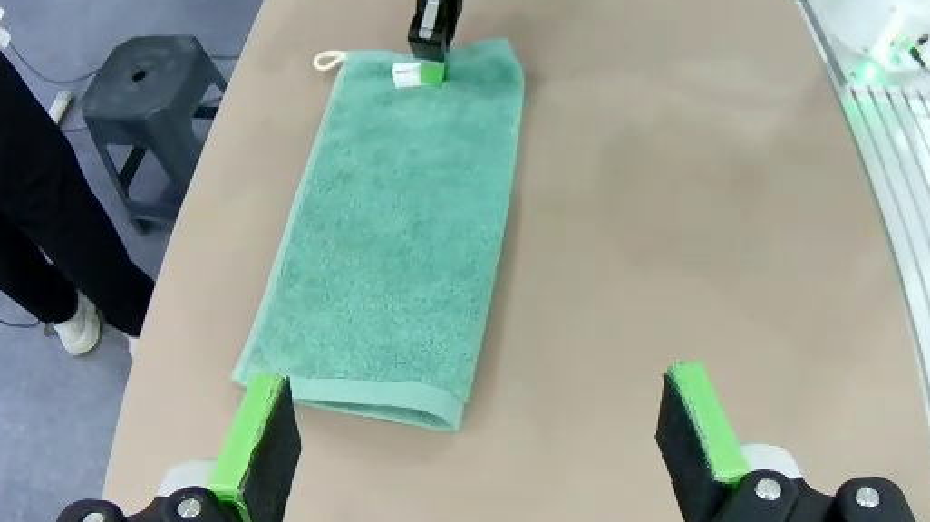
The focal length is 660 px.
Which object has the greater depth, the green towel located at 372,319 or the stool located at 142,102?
The stool
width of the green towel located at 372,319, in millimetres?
172 mm
